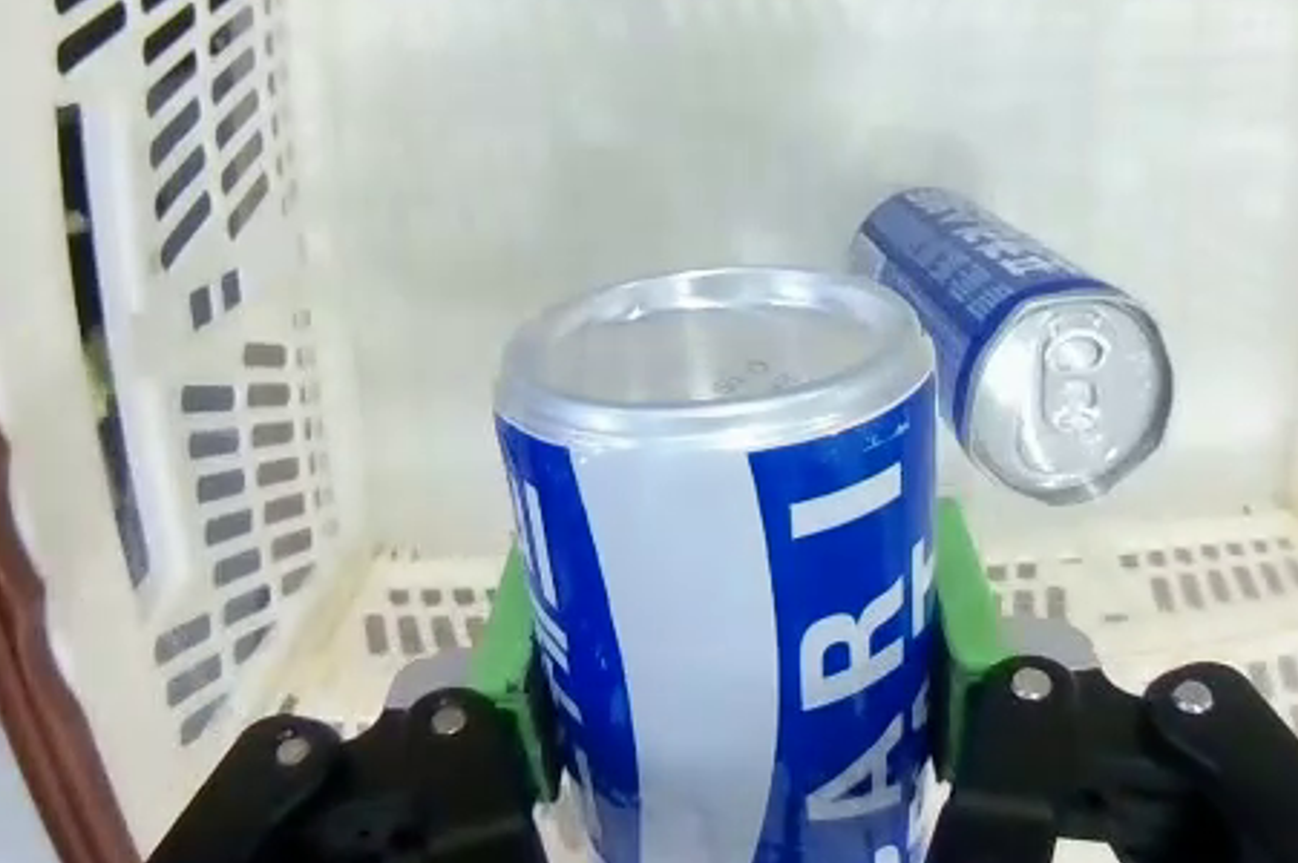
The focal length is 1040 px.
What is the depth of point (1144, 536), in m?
0.36
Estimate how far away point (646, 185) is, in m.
0.34
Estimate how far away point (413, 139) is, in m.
0.33
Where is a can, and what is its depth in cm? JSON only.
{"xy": [715, 430], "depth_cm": 10.1}
